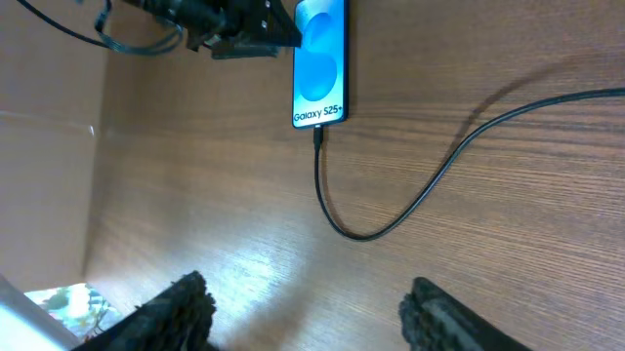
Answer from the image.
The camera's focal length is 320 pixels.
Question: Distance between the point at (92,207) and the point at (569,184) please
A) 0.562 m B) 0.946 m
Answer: B

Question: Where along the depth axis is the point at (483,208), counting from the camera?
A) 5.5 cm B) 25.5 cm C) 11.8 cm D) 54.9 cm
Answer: B

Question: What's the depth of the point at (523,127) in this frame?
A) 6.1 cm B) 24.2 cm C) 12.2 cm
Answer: B

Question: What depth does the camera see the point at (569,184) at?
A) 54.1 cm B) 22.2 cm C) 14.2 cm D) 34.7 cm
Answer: B

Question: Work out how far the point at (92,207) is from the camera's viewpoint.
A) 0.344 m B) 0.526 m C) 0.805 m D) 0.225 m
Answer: C

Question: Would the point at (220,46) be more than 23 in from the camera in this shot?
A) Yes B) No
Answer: B

